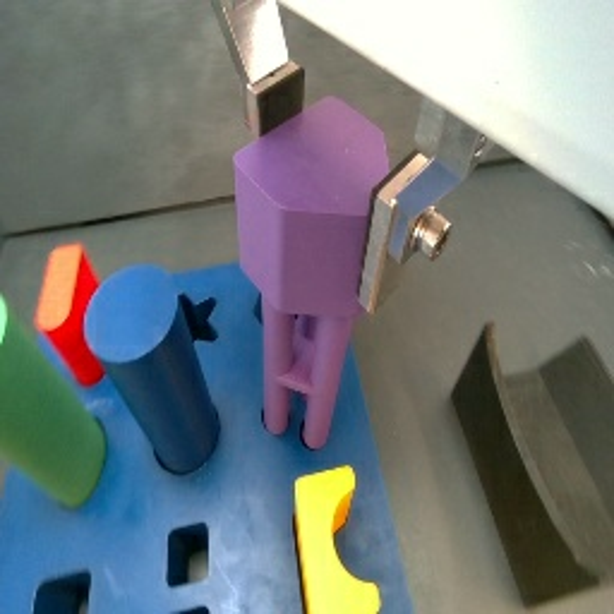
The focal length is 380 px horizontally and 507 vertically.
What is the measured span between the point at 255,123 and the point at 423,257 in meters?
0.274

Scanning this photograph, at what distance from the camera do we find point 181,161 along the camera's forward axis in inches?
15.90

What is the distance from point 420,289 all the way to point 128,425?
0.269 m

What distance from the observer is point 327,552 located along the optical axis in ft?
0.545

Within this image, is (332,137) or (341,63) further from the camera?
(341,63)

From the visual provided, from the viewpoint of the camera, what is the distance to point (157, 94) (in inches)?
15.39

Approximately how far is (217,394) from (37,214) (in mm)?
287

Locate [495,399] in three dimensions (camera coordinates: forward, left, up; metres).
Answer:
(0.250, -0.131, -0.045)

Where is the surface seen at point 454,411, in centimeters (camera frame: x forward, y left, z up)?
(30.5, -12.6, -6.2)

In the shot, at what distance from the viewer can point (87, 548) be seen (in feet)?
0.699

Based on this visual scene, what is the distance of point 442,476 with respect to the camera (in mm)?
281

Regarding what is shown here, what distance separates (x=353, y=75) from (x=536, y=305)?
10.16 inches

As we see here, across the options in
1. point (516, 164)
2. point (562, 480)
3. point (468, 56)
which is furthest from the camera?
point (516, 164)

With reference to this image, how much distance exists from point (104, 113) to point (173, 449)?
0.307 metres

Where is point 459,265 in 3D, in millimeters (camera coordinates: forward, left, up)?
(378, -161, 34)

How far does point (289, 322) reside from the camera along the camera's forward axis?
194mm

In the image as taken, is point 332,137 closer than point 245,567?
Yes

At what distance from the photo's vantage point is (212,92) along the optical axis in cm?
39.7

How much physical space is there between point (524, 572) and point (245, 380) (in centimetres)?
20.4

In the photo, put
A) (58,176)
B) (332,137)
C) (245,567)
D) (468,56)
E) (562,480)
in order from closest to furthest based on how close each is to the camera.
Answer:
(468,56) < (332,137) < (245,567) < (562,480) < (58,176)

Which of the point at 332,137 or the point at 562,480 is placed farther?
the point at 562,480

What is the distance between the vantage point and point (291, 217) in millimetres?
133

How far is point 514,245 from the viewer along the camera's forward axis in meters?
0.390
